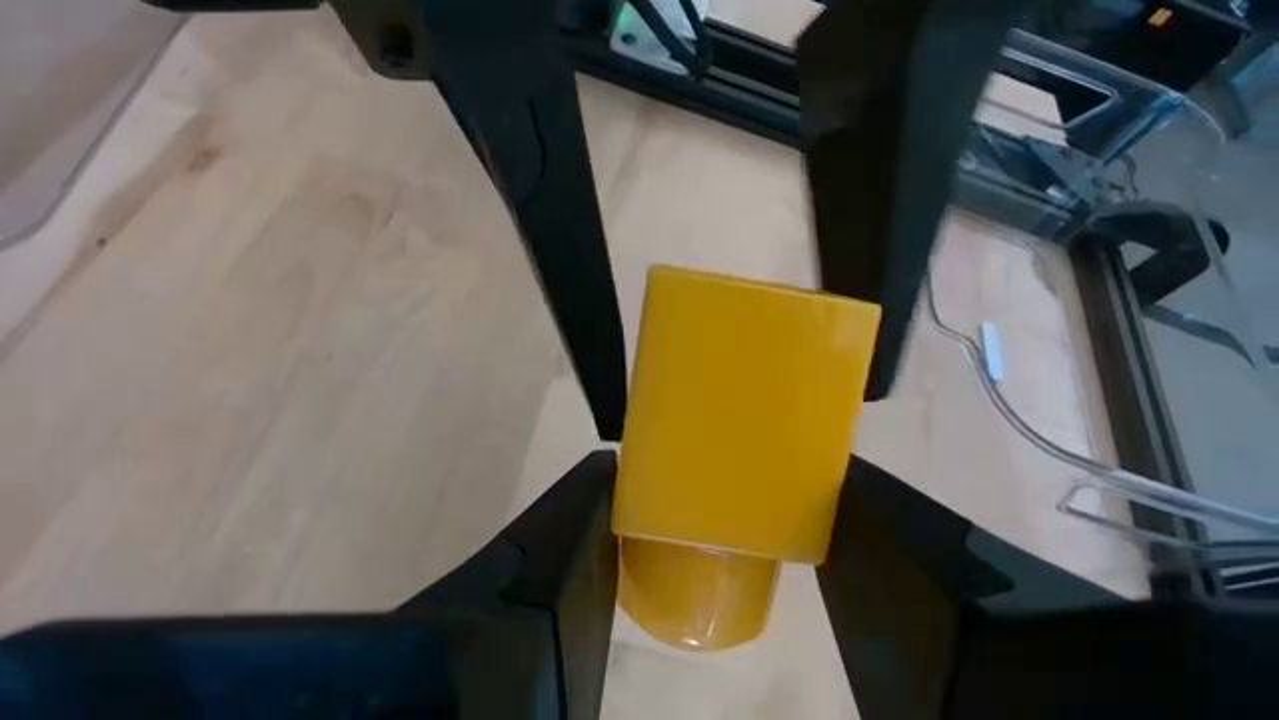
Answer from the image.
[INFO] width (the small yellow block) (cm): 3.0
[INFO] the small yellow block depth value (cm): 8.5
